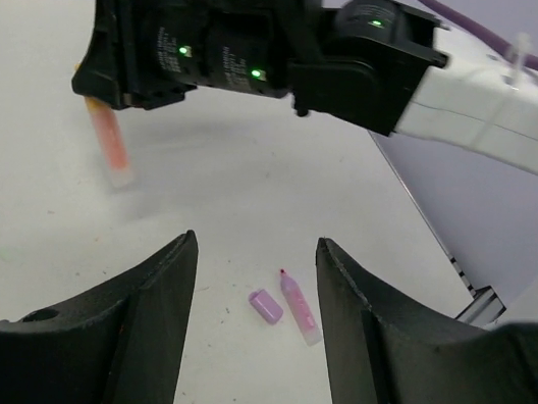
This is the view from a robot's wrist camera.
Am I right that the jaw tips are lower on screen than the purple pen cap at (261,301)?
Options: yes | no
no
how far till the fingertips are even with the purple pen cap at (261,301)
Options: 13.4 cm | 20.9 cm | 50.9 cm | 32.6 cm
13.4 cm
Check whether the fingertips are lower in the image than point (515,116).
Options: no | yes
yes
